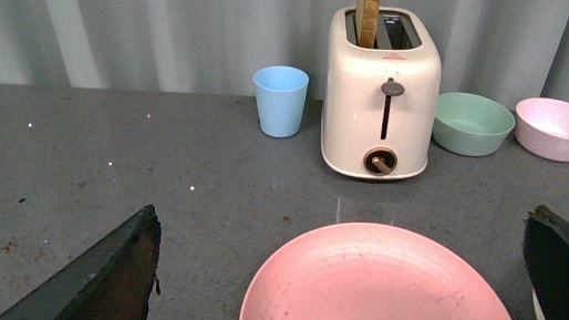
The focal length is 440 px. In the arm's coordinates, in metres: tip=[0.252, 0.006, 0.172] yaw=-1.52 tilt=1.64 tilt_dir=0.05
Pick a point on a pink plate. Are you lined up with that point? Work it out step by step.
Pink plate: pixel (382, 311)
Where the gripper would land, going straight down: below the image
Gap right in the image ≈ 0.074 m
Gap up in the image ≈ 0.206 m
Image right, in the arm's axes = (cos(yaw), sin(yaw)) = (cos(-1.52), sin(-1.52)) = (0.051, -0.999)
Image up, in the arm's axes = (-sin(yaw), cos(yaw)) = (0.999, 0.051)
Move = gap right · image right + gap up · image up = 0.074 · (0.051, -0.999) + 0.206 · (0.999, 0.051) = (0.210, -0.063) m
New position = tip + move = (0.252, 0.006) + (0.210, -0.063) = (0.462, -0.057) m
Distance to move = √(0.210² + (-0.063)²) = 0.219 m
Lined up (within 0.02 m)? 0.219 ≥ 0.02, so no
